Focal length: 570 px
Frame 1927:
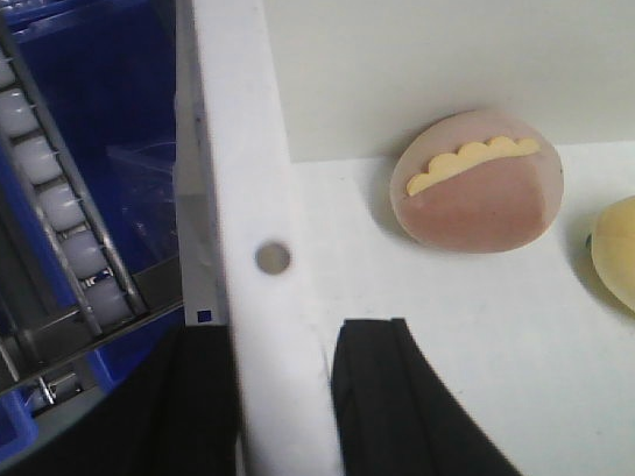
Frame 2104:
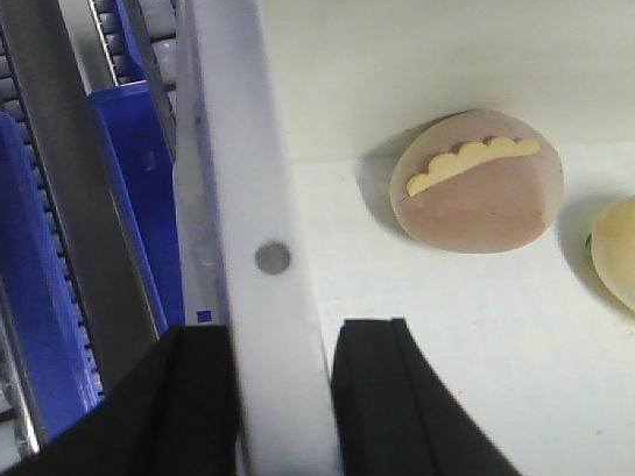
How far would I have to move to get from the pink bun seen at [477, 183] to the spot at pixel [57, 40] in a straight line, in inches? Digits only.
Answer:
11.3
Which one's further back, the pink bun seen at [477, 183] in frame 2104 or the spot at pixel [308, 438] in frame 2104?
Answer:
pink bun seen at [477, 183] in frame 2104
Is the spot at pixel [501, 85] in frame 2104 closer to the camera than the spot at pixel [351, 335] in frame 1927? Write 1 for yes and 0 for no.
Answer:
0
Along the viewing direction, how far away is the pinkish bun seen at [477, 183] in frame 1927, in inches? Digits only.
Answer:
11.6
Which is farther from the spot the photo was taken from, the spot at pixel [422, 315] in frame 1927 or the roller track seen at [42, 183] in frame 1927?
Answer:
roller track seen at [42, 183] in frame 1927
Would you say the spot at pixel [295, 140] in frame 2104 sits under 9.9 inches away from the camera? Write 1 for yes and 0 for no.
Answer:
0
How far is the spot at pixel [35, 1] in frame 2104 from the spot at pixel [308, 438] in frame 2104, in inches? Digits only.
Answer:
15.5
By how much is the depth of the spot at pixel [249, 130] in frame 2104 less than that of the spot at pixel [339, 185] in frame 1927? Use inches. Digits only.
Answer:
9.7
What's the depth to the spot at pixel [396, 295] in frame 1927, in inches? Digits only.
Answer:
12.9
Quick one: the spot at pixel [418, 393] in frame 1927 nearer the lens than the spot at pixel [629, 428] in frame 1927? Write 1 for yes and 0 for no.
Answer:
1
